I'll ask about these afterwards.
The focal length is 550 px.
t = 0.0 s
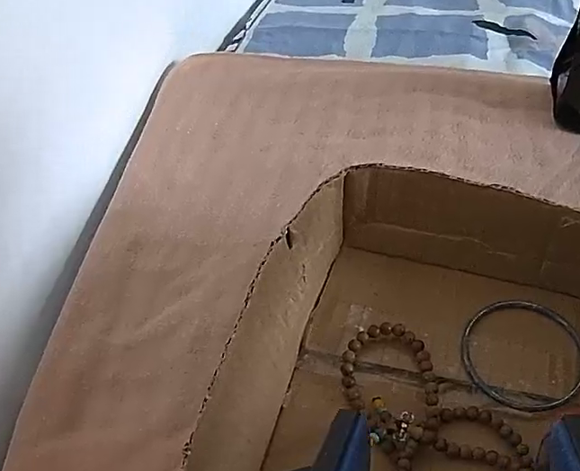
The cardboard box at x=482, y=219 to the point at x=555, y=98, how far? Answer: Close to 0.224 metres.
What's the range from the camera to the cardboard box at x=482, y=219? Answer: 0.292 metres from the camera.
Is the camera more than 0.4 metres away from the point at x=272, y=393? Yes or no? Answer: No.
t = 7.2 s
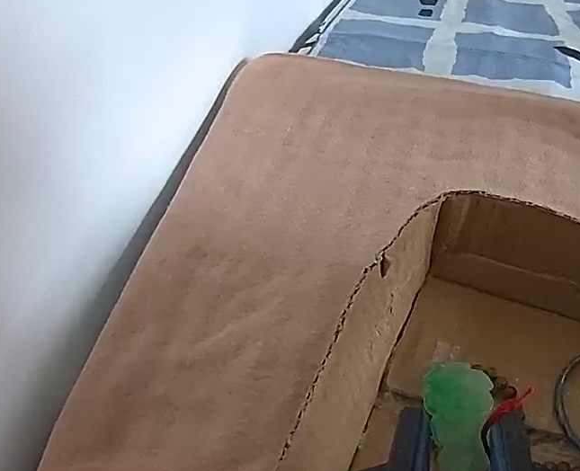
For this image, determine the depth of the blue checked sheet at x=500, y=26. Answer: Somewhere near 0.613 metres.
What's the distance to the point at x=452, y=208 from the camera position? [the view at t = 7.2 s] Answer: The depth is 0.269 metres.
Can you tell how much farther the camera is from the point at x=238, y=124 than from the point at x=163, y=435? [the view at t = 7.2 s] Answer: Just about 0.172 metres.
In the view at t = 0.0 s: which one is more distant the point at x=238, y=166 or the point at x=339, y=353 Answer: The point at x=238, y=166 is the farther one.
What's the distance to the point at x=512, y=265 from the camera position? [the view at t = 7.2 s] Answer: Approximately 0.275 metres.
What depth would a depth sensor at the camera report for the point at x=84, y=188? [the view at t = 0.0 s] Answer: I'd estimate 0.389 metres.
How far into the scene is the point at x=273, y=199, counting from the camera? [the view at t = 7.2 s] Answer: The depth is 0.366 metres.
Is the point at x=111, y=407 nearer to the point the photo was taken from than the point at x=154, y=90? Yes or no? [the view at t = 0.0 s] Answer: Yes.
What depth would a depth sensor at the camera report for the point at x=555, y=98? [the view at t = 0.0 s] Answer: It's roughly 0.439 metres from the lens.
